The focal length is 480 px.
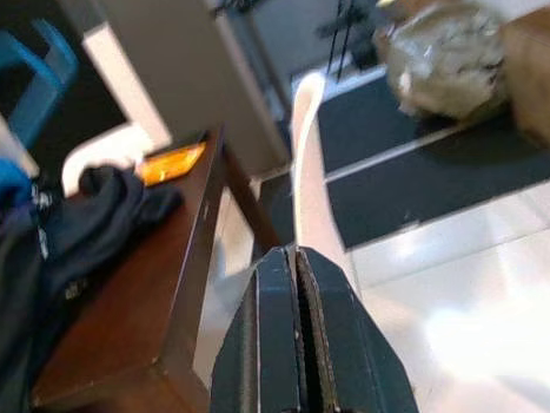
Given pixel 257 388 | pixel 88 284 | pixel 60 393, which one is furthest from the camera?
pixel 88 284

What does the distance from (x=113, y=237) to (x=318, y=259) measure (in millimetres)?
576

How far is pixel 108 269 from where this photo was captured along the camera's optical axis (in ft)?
2.030

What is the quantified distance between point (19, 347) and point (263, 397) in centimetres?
51.5

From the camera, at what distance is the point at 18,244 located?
1.870 ft

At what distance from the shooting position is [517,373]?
102.9 centimetres

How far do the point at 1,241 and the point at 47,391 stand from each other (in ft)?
0.690

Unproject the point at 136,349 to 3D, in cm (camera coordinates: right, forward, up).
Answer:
(-13.4, 45.3, -13.7)

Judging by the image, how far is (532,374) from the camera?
3.327ft

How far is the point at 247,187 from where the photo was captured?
1.151m

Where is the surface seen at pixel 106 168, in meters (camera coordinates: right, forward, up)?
(-0.279, 0.775, 0.064)

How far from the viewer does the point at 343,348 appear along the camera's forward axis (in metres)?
0.074

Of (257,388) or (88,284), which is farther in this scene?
(88,284)

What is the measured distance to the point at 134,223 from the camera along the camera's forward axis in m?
0.667

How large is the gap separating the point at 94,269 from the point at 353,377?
0.593m

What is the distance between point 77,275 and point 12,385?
15.7 cm

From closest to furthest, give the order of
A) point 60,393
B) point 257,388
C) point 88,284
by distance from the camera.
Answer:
1. point 257,388
2. point 60,393
3. point 88,284

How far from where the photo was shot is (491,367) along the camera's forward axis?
3.499 ft

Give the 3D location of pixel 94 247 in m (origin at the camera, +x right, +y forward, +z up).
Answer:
(-0.235, 0.609, -0.052)

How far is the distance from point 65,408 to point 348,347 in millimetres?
459

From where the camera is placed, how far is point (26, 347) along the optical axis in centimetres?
49.2

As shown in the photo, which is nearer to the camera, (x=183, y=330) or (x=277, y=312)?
(x=277, y=312)

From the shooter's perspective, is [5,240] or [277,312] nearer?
[277,312]
